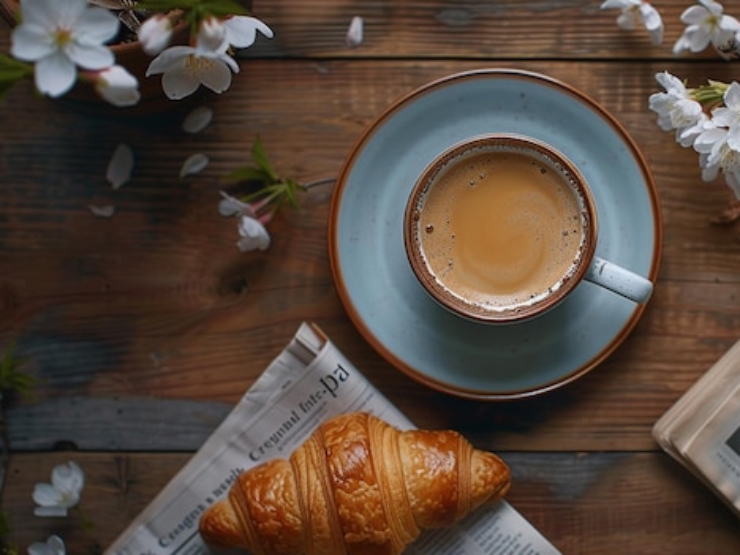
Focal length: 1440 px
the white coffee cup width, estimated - 8.8 cm.
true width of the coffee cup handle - 1.1 cm.
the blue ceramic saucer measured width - 15.5 cm.
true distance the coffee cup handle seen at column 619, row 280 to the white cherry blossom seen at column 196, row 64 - 20.3 cm.
